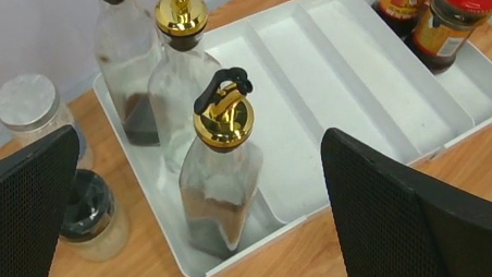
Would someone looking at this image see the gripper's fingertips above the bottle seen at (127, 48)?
no

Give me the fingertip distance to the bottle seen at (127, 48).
228 mm

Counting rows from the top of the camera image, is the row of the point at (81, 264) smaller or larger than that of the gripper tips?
larger

